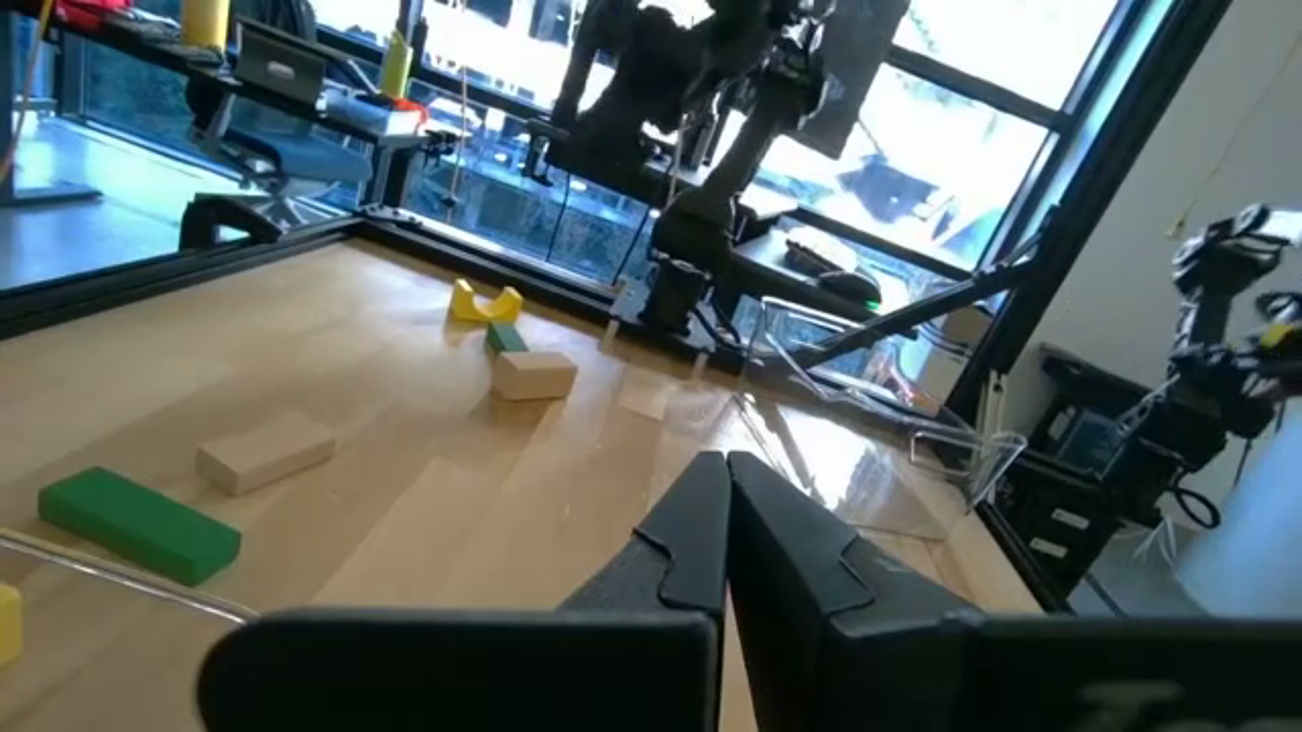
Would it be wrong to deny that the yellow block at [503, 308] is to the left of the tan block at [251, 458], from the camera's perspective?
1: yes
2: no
2
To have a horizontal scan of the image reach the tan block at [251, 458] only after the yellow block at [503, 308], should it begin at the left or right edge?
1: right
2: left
1
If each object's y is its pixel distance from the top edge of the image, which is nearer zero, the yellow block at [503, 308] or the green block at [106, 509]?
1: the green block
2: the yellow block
2
